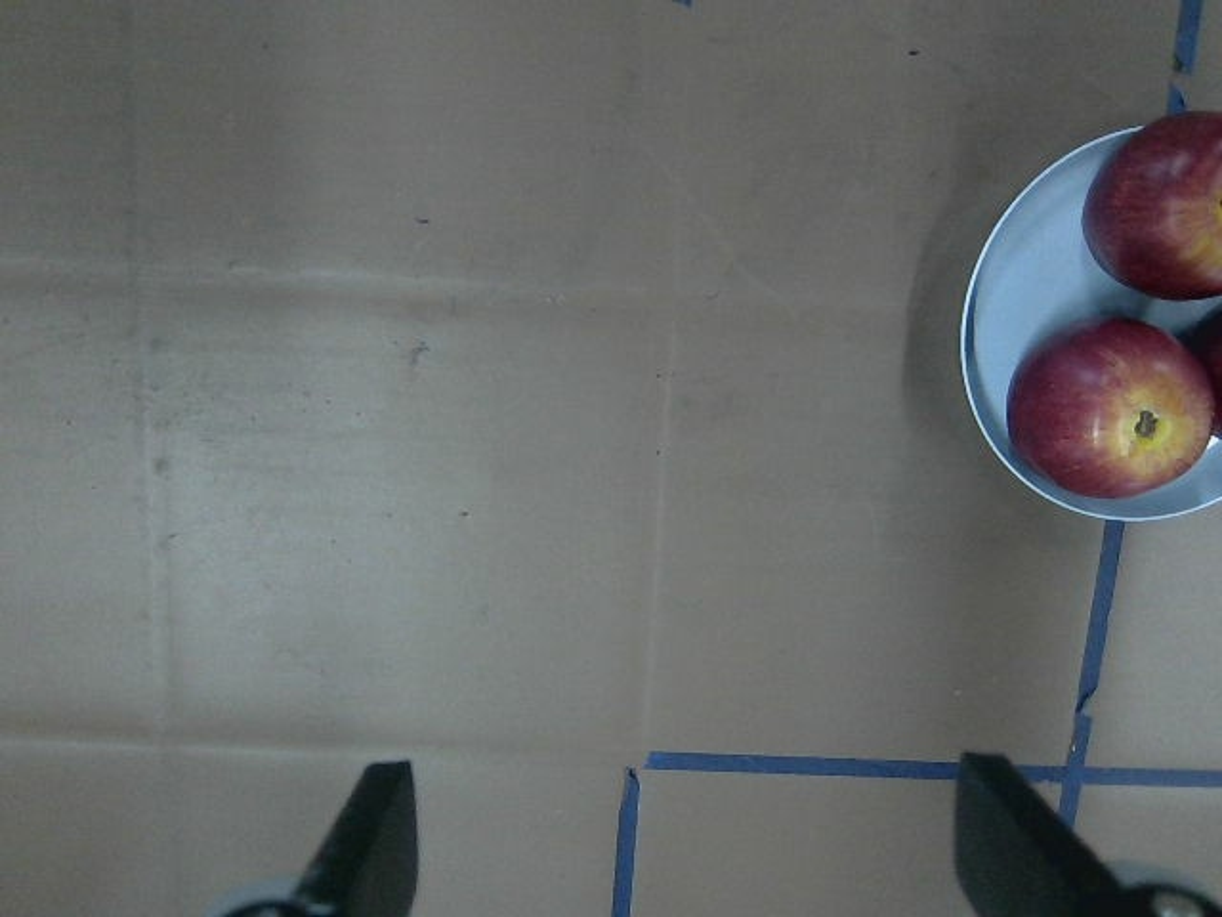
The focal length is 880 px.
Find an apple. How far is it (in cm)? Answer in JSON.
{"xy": [1110, 411], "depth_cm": 36.5}
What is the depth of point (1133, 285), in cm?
39.0
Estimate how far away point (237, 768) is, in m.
0.459
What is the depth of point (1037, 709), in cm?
46.4
